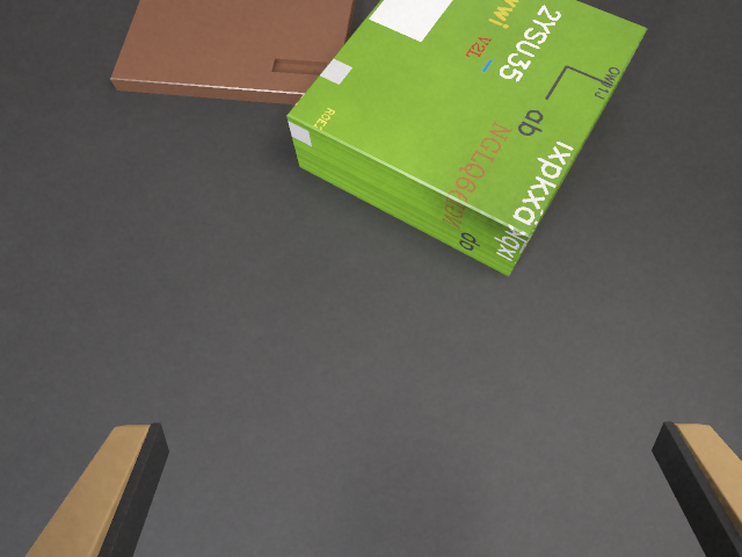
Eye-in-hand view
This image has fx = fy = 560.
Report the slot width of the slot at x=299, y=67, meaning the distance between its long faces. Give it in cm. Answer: 0.9 cm.
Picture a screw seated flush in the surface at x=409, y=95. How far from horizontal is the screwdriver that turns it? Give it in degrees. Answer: 90 degrees.
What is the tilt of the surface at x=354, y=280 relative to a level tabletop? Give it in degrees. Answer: 0 degrees.
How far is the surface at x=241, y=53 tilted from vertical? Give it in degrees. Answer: 90 degrees.
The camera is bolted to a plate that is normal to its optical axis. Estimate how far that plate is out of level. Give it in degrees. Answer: 23 degrees.
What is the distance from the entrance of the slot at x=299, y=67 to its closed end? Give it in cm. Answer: 0.3 cm.
